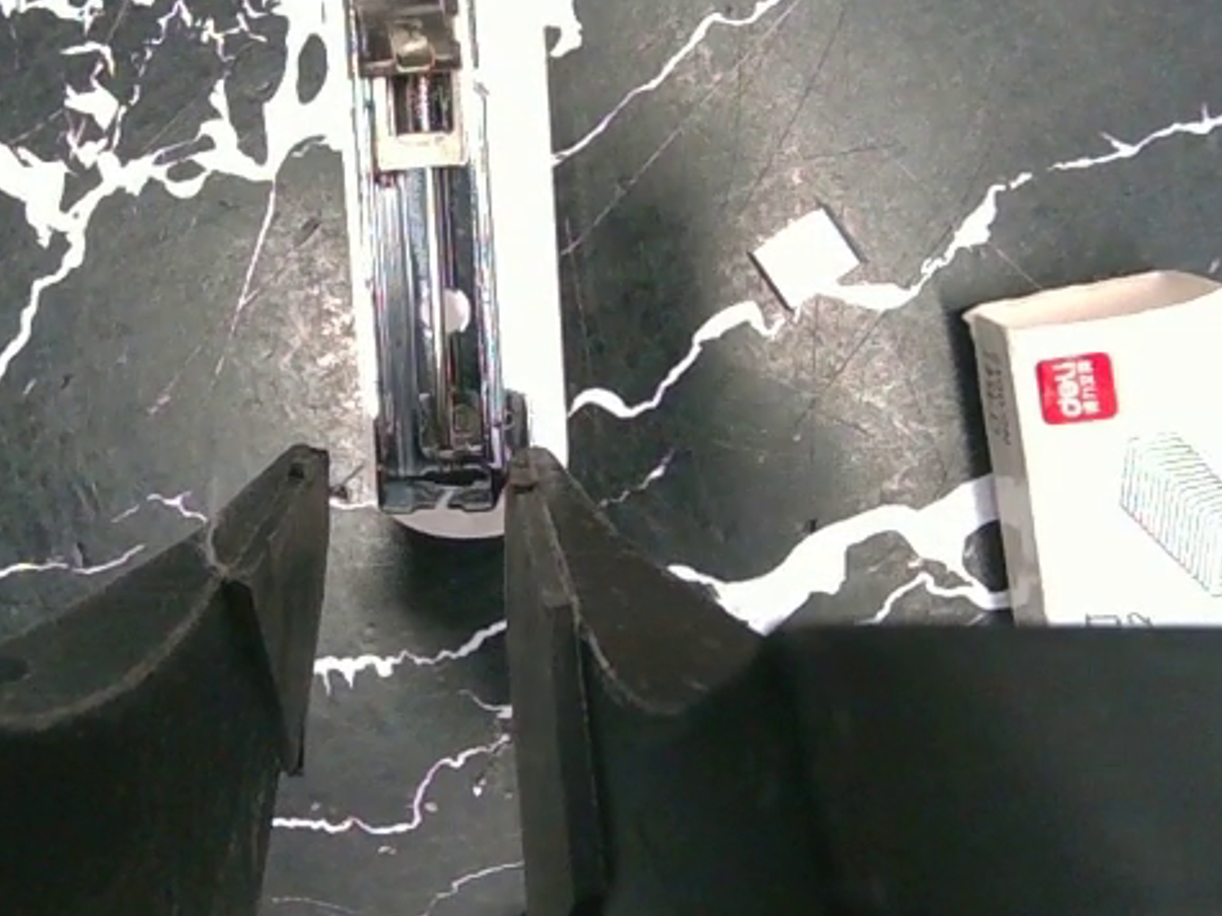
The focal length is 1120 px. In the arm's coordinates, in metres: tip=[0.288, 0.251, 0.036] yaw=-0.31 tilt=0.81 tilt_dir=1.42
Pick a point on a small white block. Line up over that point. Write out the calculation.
Small white block: at (803, 256)
Spot straight below the gripper: (409, 469)
Gap right in the picture ≈ 0.053 m
Gap up in the picture ≈ 0.028 m
Picture right, in the arm's axes = (cos(yaw), sin(yaw)) = (cos(-0.31), sin(-0.31)) = (0.952, -0.305)
Picture up, in the arm's axes = (-sin(yaw), cos(yaw)) = (0.305, 0.952)
Move = gap right × picture right + gap up × picture up = 0.053 × (0.952, -0.305) + 0.028 × (0.305, 0.952) = (0.059, 0.010) m
Goal = tip + move = (0.288, 0.251) + (0.059, 0.010) = (0.347, 0.261) m
Length of the move = √(0.059² + 0.010²) = 0.060 m
Lined up to begin with (within 0.02 m)? 0.060 ≥ 0.02, so no
